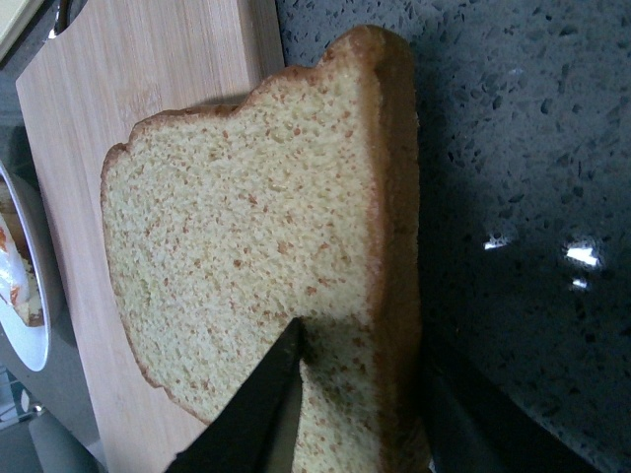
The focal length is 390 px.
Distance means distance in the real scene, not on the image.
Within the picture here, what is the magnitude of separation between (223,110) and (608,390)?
0.361 feet

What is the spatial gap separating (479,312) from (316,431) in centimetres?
5.1

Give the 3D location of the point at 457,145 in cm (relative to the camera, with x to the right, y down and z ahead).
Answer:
(3.4, -2.3, 9.3)

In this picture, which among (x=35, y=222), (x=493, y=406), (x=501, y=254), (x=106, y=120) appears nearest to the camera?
(x=493, y=406)

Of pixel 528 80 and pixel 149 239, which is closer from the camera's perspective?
pixel 528 80

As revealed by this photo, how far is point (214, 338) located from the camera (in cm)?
12.2

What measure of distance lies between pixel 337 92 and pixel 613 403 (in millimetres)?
87

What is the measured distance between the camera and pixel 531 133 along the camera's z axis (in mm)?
83

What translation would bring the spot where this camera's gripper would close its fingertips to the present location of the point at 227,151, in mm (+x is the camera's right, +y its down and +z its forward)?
(-31, -46, 1)

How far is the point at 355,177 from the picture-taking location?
77 mm

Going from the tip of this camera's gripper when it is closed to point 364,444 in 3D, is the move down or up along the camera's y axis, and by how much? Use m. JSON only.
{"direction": "down", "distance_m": 0.024}

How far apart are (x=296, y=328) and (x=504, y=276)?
0.166 ft

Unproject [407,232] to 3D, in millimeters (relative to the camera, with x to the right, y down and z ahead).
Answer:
(19, -2, 80)

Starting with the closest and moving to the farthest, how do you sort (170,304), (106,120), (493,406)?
(493,406)
(170,304)
(106,120)

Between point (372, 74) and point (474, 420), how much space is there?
0.064 m

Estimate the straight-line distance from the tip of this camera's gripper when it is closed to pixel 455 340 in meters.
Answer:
0.029

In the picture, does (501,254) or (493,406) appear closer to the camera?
(493,406)

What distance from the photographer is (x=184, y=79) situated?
0.138 m

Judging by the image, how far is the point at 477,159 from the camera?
91mm

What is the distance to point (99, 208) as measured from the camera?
0.213 m

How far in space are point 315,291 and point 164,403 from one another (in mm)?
160

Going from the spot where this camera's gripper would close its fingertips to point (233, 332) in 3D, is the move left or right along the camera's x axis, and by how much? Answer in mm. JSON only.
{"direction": "left", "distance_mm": 32}

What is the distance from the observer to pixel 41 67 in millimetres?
229

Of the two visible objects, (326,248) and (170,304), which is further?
(170,304)

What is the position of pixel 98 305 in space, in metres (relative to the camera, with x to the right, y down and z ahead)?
(-0.136, 0.040, 0.244)

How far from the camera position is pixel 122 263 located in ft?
0.515

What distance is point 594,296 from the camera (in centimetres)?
8.1
